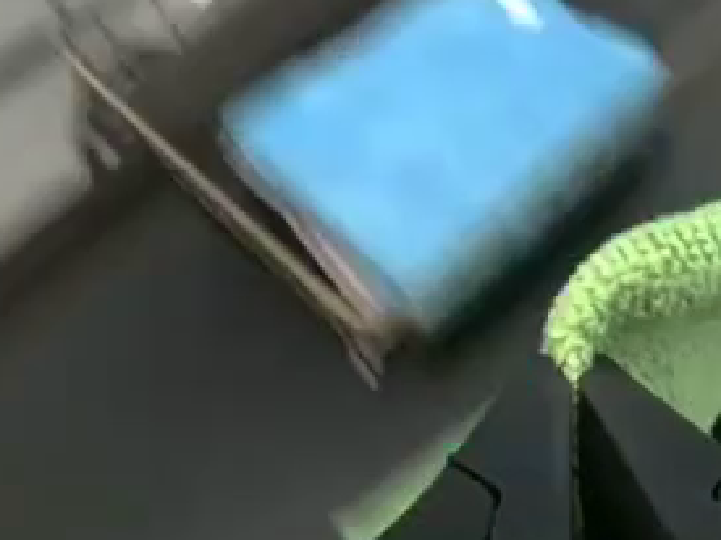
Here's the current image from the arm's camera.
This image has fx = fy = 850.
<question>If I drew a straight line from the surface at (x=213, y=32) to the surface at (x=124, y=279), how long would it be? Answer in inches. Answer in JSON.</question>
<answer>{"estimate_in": 7.5}</answer>
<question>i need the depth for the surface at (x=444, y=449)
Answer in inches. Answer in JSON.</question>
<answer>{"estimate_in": 16.1}</answer>
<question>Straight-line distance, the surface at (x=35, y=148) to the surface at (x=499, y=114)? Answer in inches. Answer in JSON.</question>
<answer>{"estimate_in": 53.9}</answer>
